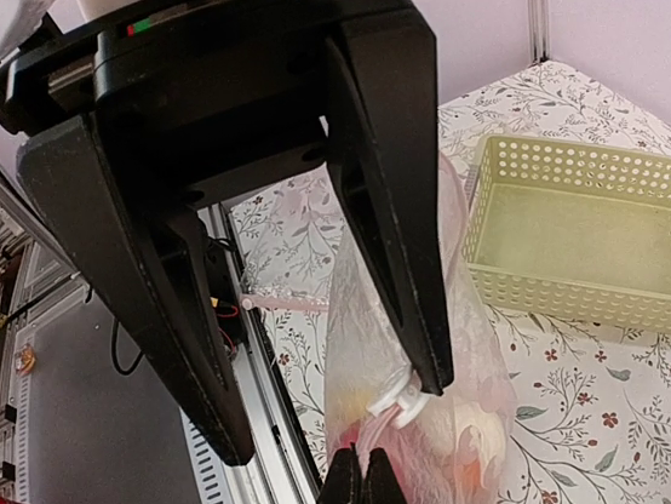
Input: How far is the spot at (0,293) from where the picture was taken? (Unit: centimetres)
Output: About 82.7 cm from the camera.
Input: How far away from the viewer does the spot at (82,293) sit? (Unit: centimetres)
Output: 68.2 cm, roughly.
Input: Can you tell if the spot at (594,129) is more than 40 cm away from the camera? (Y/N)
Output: Y
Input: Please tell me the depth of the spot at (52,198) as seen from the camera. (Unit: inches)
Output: 2.6 in.
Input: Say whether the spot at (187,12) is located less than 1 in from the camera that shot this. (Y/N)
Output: N
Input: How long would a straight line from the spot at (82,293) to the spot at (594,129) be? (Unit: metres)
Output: I'd say 0.941 m.
